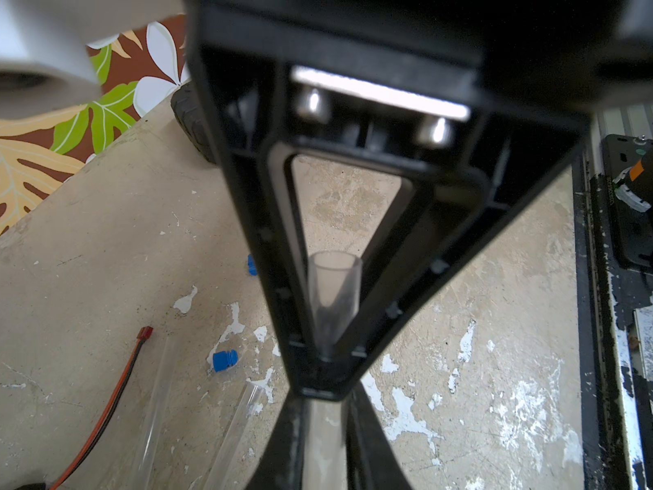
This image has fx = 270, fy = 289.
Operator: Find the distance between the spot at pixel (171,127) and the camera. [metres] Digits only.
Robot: 0.494
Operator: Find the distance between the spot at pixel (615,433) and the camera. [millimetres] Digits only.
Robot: 220
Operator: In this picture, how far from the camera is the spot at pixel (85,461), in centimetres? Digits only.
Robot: 23.7
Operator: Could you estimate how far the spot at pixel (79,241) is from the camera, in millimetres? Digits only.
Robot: 369
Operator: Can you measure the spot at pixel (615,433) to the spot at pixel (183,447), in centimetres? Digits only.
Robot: 35.3
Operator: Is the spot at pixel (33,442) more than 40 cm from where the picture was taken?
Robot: No.
